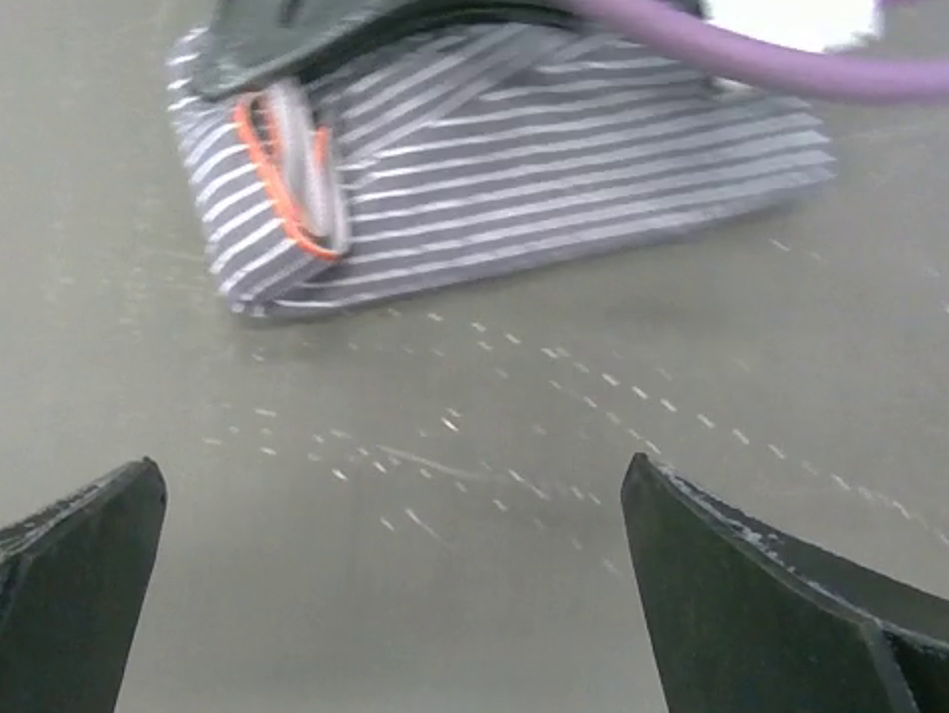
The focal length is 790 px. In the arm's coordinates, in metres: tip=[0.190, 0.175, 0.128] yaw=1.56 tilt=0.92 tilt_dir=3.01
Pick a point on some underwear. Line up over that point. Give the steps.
Underwear: pixel (551, 165)
Going straight down, the gripper lands at: (342, 452)
Offset right in the picture ~ 0.067 m
Offset up in the picture ~ 0.096 m
Picture right, in the arm's axes = (cos(yaw), sin(yaw)) = (cos(1.56), sin(1.56)) = (0.011, 1.000)
Picture up, in the arm's axes = (-sin(yaw), cos(yaw)) = (-1.000, 0.011)
Move = offset right * picture right + offset up * picture up = 0.067 * (0.011, 1.000) + 0.096 * (-1.000, 0.011) = (-0.095, 0.068) m
Target = tip + move = (0.190, 0.175) + (-0.095, 0.068) = (0.095, 0.243) m
Distance to move = sqrt((-0.095)**2 + 0.068**2) = 0.117 m
Already lined up (within 0.02 m)? 0.117 >= 0.02, so no
